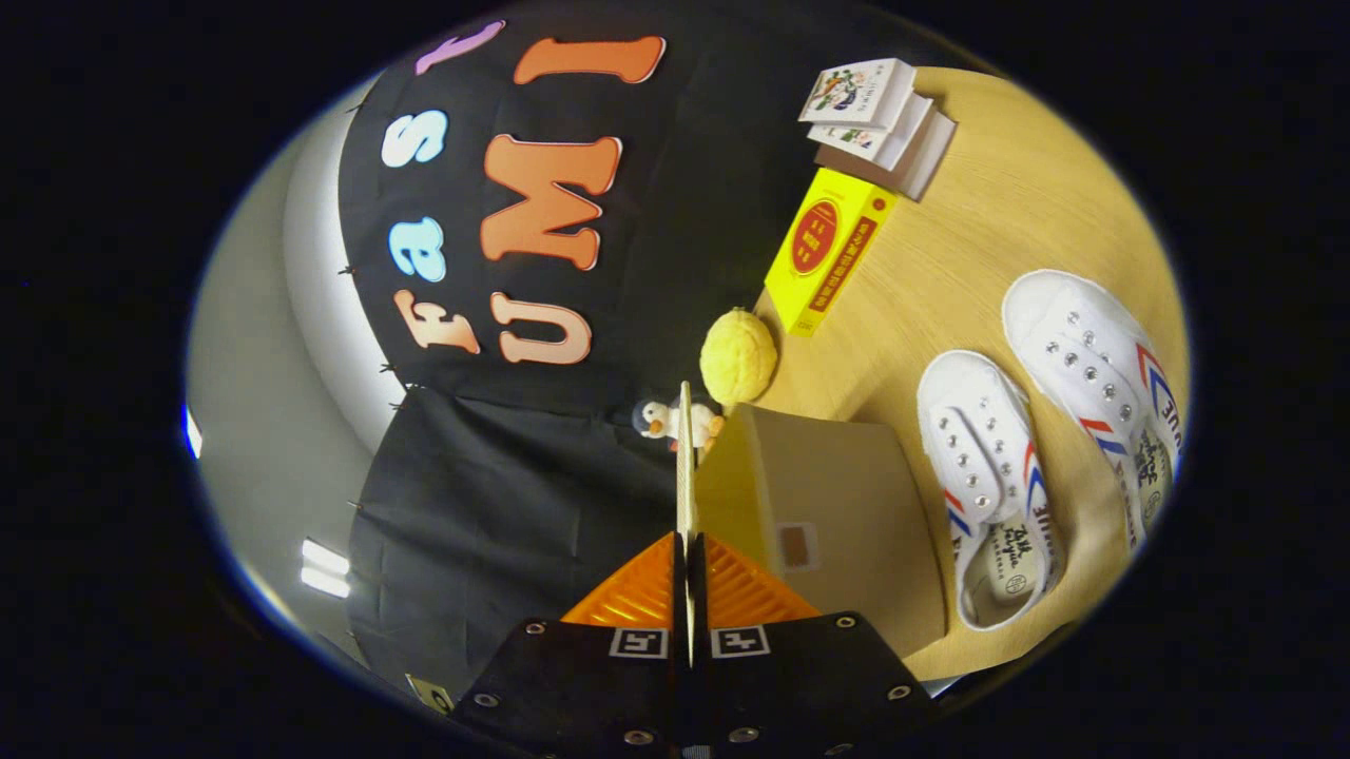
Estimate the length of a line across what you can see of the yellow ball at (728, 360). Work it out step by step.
Physical size ~ 14.4 cm
Edges: (700, 371), (774, 343)
Apparent size = sqrt((774 - 700)**2 + (371 - 343)**2) = 79 px
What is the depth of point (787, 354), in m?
0.58
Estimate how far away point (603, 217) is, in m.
0.67
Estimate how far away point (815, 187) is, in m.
0.45
